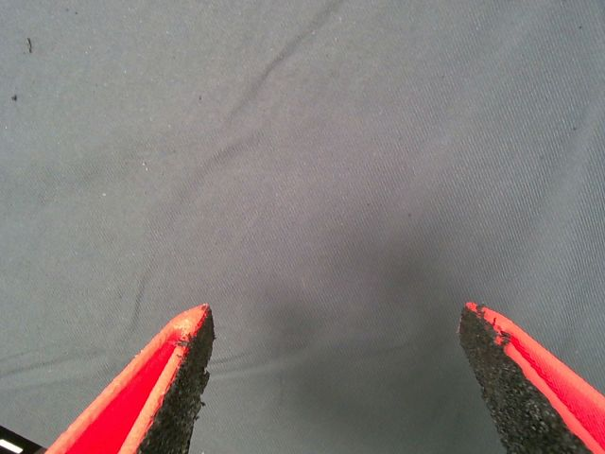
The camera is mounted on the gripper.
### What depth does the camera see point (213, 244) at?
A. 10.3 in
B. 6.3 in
B. 6.3 in

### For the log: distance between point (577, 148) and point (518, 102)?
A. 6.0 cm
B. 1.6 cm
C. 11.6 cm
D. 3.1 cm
D. 3.1 cm

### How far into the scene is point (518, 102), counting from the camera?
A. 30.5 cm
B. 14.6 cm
B. 14.6 cm

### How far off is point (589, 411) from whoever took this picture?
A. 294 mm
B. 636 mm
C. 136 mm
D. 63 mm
D. 63 mm

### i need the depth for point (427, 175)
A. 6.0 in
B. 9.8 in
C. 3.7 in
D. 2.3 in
A. 6.0 in

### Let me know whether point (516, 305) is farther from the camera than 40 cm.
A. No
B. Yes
A. No

